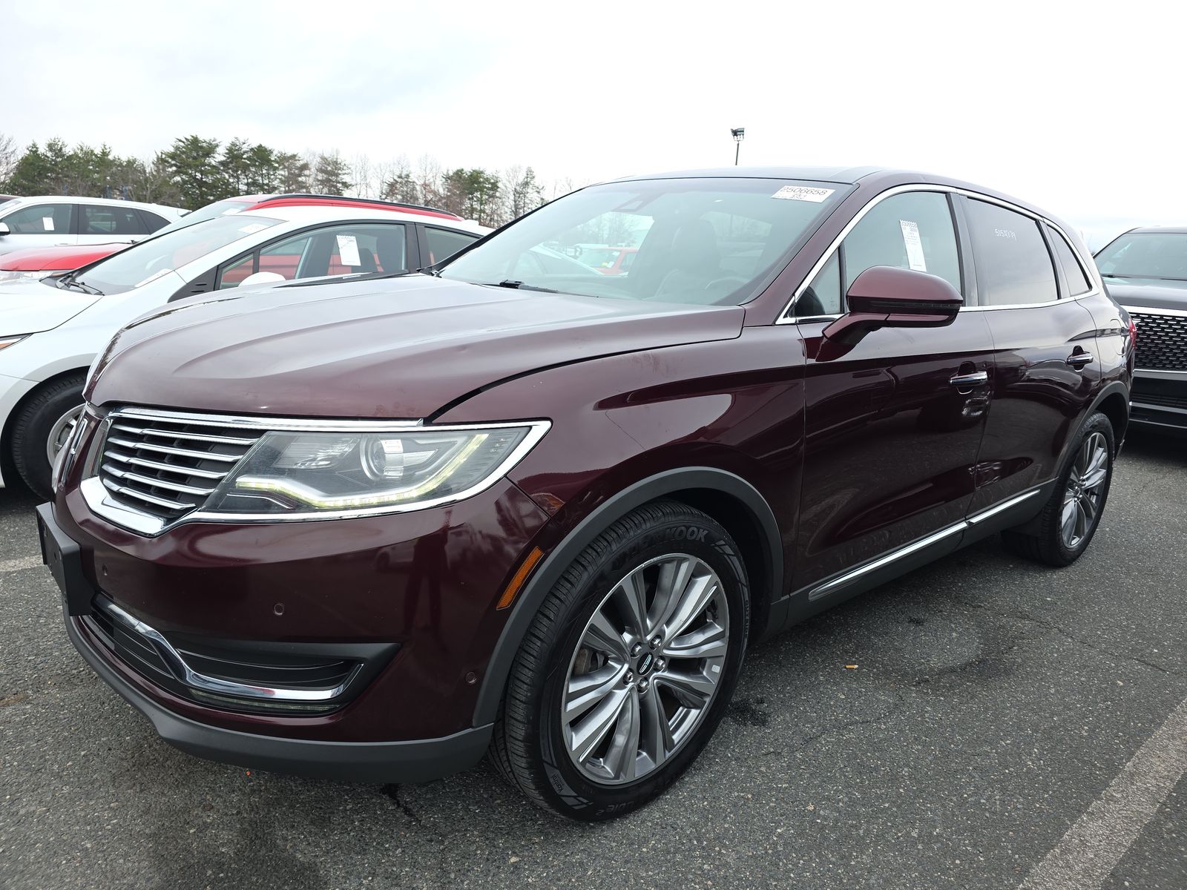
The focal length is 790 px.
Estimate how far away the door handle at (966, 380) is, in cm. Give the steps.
Endpoints: (949, 383), (988, 378)
True span ≈ 13.0 cm
Apparent span = √((988 − 949)² + (383 − 378)²) = 39 px
Distance = focal length × true span ÷ apparent span = 790 × 13.0 ÷ 39 = 263.3 cm
